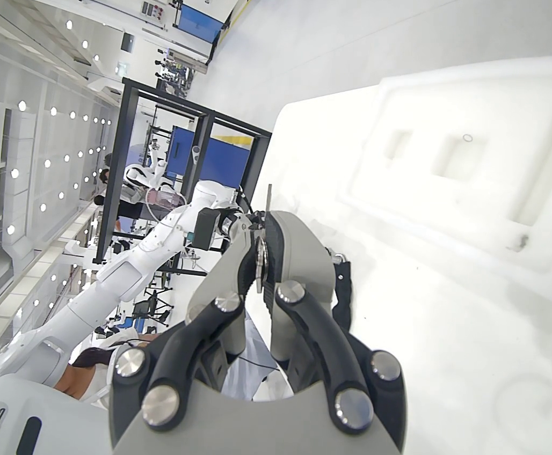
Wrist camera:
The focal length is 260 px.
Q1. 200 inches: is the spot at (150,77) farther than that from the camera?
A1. yep

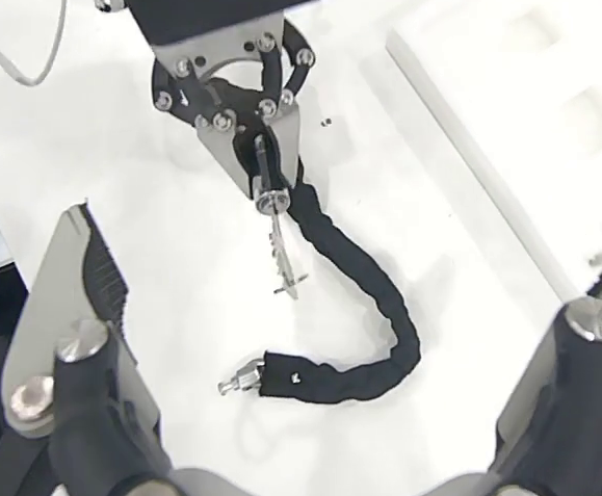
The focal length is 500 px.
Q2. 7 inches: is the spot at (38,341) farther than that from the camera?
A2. nope

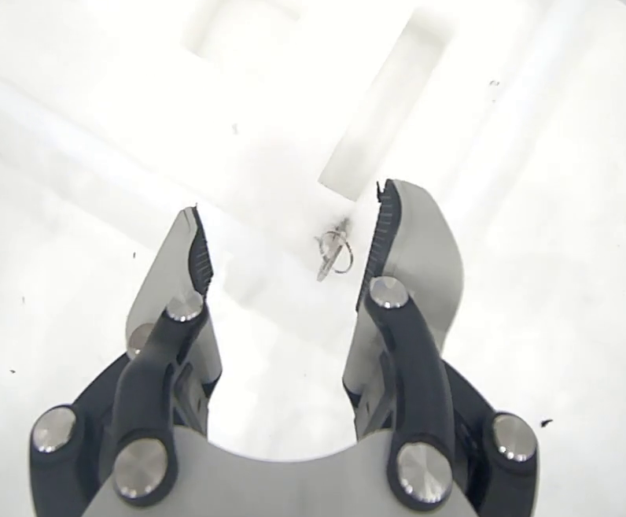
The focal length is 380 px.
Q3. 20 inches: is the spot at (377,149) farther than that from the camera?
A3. nope

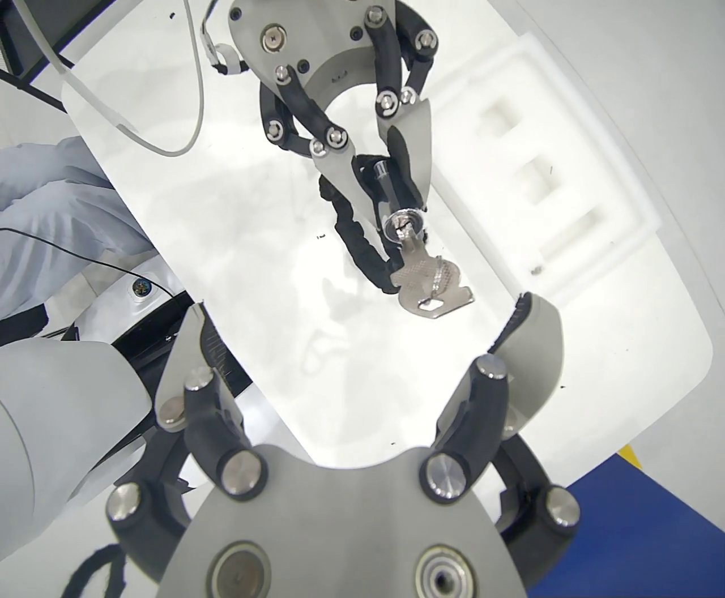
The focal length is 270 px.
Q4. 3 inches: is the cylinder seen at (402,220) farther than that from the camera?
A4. yep

